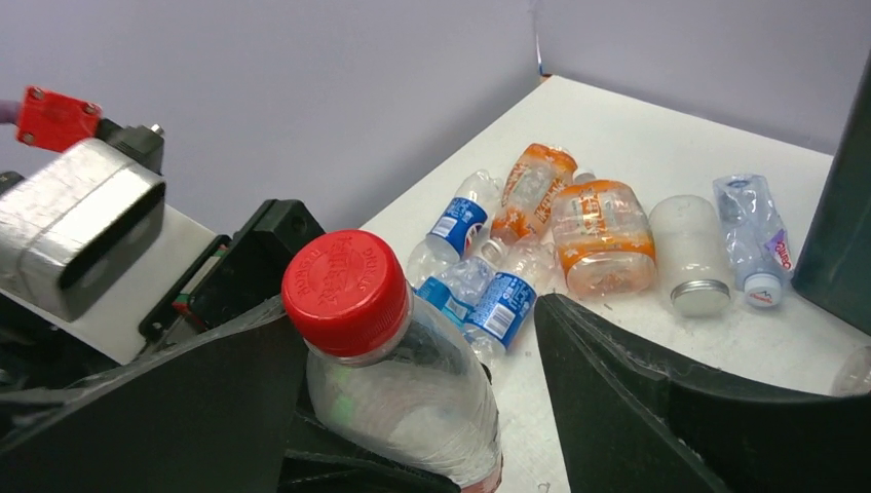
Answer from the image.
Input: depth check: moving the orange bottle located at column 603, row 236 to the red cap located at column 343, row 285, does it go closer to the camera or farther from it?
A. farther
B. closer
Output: B.
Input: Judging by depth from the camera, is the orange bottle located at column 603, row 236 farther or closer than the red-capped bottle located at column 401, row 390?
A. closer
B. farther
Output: B.
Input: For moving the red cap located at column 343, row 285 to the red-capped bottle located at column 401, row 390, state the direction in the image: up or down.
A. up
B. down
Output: B.
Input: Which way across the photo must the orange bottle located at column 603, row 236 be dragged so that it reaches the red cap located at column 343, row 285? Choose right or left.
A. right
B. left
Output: B.
